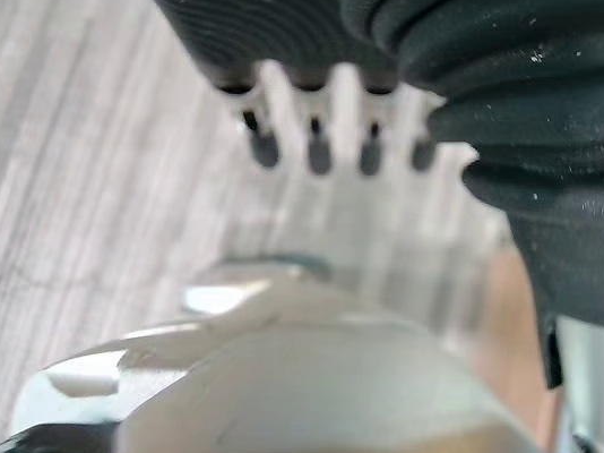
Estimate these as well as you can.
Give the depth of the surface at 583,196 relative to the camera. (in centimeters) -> Its depth is about 6 centimeters.
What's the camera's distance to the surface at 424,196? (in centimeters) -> The depth is 58 centimeters.
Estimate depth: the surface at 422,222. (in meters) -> It's about 0.58 meters away.
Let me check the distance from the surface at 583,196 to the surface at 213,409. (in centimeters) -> Around 12 centimeters.
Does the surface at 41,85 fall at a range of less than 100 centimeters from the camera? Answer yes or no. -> yes
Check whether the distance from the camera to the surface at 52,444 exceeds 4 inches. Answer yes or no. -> yes
